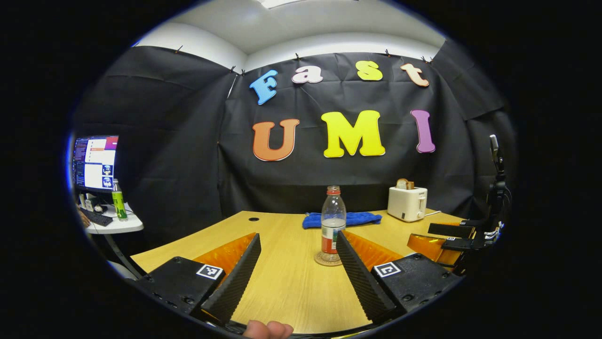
How far is the round coaster @ [328, 259] from me, looking through this camera in centimeters? Answer in a sentence.
=> The scene depth at the round coaster @ [328, 259] is 30 centimetres.
Estimate the distance from the camera to the point at [319, 93]. Give it in centimeters. Answer in a sentence.
=> The point at [319, 93] has a depth from the camera of 81 centimetres.
hey which is further back, the point at [238, 189] or the point at [362, 151]
Answer in a sentence.
=> Of the point at [238, 189] and the point at [362, 151], the more distant from the viewpoint is the point at [238, 189].
Depth to the point at [320, 271], please. Give it in centimeters. Answer in a sentence.
=> From the viewpoint of this photo, the point at [320, 271] is 26 centimetres away.
Tell me how far it is between the round coaster @ [328, 259] and the point at [320, 271]. Give it in centimeters. Answer in a sentence.
=> From the round coaster @ [328, 259] to the point at [320, 271] it is 4 centimetres.
